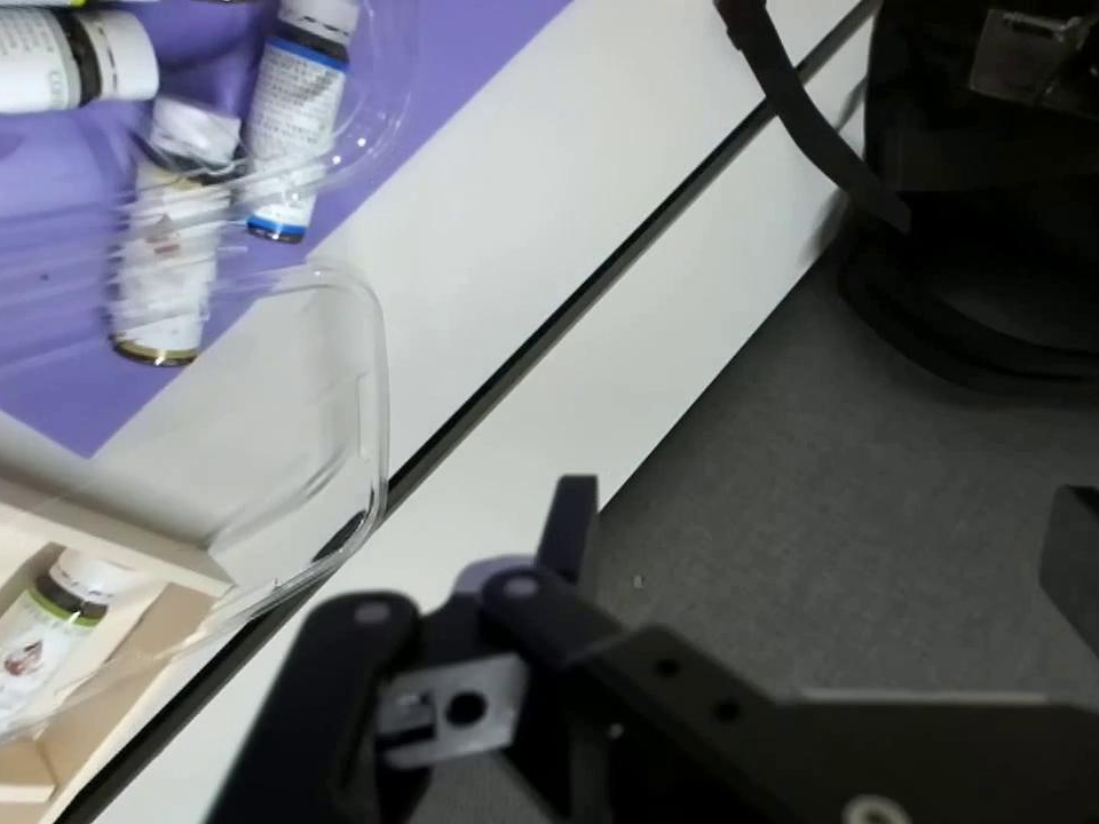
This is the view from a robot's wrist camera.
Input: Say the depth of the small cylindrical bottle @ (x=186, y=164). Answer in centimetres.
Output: 23.9
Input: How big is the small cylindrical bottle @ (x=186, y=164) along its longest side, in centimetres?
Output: 7.9
